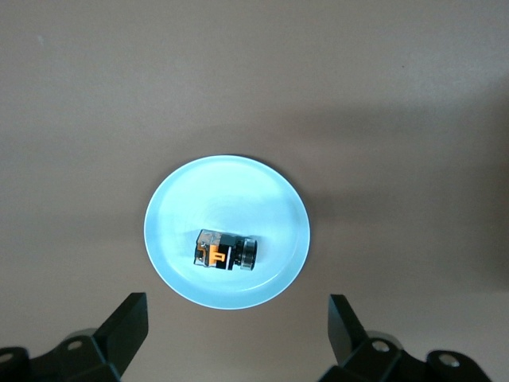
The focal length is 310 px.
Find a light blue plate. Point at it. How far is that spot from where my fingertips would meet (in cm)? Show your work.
Where the fingertips would meet: pixel (237, 311), depth ≈ 16.4 cm
Light blue plate: pixel (231, 194), depth ≈ 34.7 cm
Ahead = object depth - fingertip depth = 34.7 - 16.4 = 18.3 cm
Right of the fingertips ≈ -1.9 cm
Down from the fingertips ≈ -6.2 cm
Straight-line distance = √(ahead² + right² + down²) = √(18.3² + (-1.9)² + (-6.2)²) = 19.4 cm
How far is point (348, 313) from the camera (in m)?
0.129
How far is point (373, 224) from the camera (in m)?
0.360
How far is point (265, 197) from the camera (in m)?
0.347
